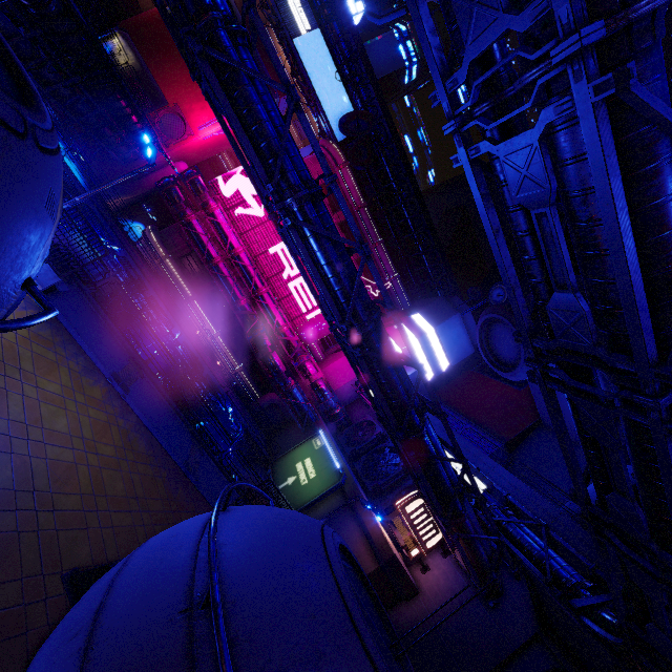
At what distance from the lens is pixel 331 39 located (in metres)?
43.9

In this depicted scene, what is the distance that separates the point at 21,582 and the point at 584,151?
11807mm

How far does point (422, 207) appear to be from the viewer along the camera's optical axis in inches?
1934

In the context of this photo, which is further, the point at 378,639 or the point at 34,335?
the point at 34,335

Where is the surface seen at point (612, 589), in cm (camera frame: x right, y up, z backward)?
(787, -721, -955)

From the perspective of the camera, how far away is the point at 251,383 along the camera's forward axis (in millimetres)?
42219

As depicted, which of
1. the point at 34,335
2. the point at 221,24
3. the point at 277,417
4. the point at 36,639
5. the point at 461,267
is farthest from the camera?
the point at 461,267

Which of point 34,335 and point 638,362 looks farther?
point 34,335

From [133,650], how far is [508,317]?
24587 millimetres

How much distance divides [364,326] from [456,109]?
24.1 feet

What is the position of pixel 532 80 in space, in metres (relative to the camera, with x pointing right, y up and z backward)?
(2.67, 3.47, -4.56)

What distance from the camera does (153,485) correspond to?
464 inches

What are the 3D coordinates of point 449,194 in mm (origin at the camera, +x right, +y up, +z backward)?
(25790, 31970, -76062)

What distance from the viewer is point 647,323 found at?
474 cm

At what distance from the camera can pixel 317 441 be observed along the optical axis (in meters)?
29.9

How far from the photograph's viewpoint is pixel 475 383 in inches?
1671

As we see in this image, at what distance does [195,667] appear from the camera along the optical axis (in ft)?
14.6

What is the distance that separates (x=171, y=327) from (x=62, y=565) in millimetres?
22426

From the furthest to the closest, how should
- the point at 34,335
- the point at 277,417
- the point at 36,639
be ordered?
the point at 277,417
the point at 34,335
the point at 36,639

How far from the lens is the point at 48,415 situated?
9109 mm

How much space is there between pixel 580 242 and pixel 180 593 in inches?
332

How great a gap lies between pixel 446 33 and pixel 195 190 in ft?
266

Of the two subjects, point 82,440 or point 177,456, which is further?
point 177,456
